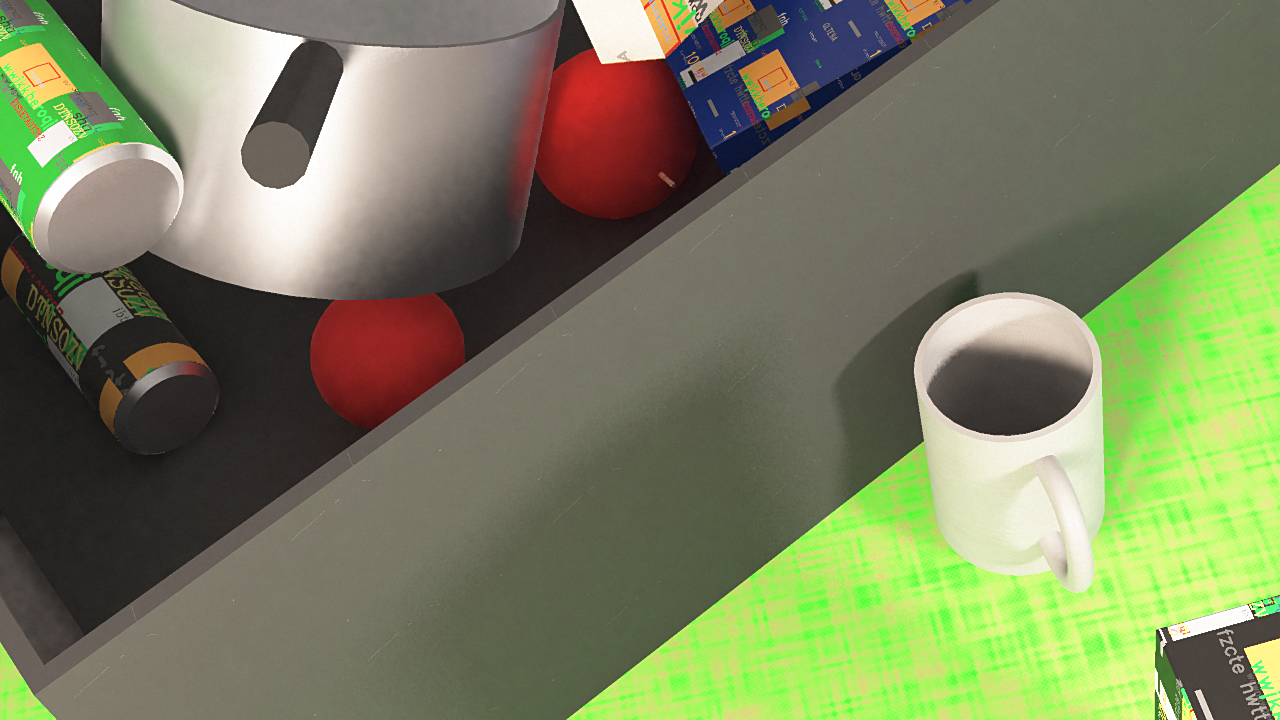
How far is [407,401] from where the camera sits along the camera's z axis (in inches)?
35.50

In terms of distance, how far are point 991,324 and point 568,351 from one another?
203 millimetres

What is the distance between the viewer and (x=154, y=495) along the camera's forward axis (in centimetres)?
94.7

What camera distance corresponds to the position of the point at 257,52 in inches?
31.73

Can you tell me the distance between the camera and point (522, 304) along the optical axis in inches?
38.26

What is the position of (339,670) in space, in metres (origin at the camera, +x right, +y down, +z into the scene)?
(-0.107, 0.110, 0.722)

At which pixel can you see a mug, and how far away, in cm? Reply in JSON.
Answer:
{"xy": [1015, 478], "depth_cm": 77.9}

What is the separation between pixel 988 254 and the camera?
0.83 meters

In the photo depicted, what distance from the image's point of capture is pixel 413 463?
0.68 m

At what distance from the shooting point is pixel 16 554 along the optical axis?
2.811ft

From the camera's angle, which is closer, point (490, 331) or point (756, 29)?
point (756, 29)

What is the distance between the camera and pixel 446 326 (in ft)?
2.98

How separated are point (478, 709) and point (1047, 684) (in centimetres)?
22.5

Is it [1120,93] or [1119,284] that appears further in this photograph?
[1119,284]

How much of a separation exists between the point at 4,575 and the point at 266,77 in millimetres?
221

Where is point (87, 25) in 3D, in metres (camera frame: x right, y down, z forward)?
(-0.265, -0.160, 0.976)

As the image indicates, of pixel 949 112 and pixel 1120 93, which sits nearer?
pixel 949 112

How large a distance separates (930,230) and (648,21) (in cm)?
14.5
